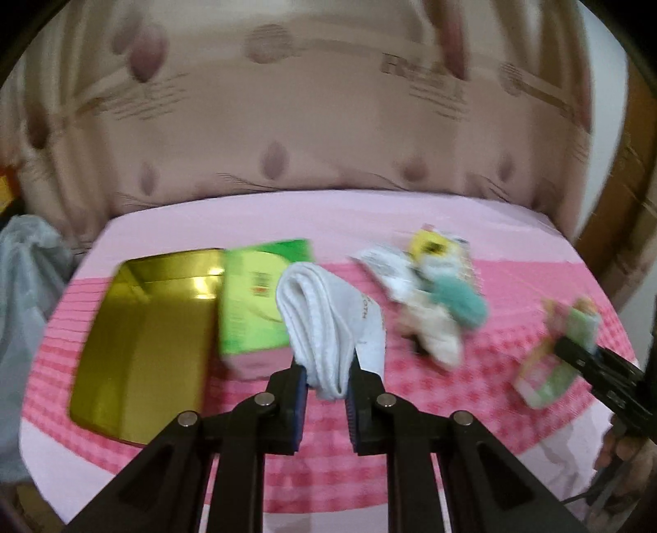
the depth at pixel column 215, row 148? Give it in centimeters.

It's 38.9cm away.

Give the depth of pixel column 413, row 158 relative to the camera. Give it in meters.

Looks like 0.425m.

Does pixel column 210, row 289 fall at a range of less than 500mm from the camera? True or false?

True.

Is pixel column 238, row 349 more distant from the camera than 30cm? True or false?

False.

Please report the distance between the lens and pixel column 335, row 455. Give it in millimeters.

Roughly 180mm from the viewpoint.

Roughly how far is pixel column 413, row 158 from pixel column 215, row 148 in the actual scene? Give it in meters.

That's roughly 0.376m.

